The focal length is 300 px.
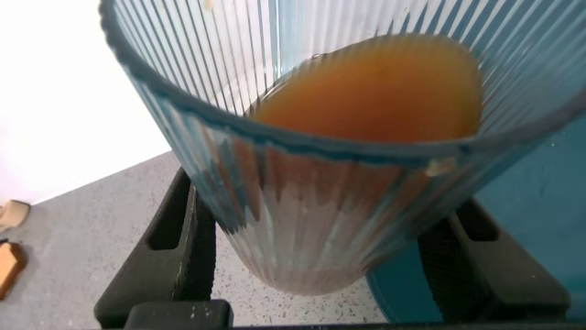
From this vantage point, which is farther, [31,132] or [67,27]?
[31,132]

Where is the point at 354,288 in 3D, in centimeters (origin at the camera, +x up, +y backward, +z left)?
(-9.9, -23.5, -5.4)

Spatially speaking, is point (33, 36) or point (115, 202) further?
point (115, 202)

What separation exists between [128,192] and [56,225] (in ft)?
0.796

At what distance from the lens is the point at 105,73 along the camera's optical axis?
362 millimetres

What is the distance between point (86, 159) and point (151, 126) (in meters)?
0.195

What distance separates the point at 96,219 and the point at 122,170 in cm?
9.5

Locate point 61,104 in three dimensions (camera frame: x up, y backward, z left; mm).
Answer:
(84, -416, 320)

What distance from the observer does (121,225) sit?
0.464m

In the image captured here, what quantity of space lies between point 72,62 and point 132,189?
21.9 centimetres

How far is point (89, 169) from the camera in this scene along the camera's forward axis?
1.839 ft

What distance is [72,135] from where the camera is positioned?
476 millimetres

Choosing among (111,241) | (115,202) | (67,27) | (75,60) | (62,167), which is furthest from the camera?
(62,167)

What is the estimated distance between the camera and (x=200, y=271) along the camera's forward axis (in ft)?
0.275

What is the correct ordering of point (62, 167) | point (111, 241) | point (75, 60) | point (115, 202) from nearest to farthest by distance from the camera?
point (75, 60), point (111, 241), point (115, 202), point (62, 167)

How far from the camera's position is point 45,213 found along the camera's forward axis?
0.661 meters

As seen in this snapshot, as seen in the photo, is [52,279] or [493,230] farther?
[52,279]

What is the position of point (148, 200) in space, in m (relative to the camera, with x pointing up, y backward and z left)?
(-0.056, -0.455, 0.214)

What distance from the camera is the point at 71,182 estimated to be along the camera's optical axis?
617mm

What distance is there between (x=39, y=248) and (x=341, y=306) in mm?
655

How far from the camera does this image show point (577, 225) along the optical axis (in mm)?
181

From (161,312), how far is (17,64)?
0.453 meters

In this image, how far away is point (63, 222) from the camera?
0.590m
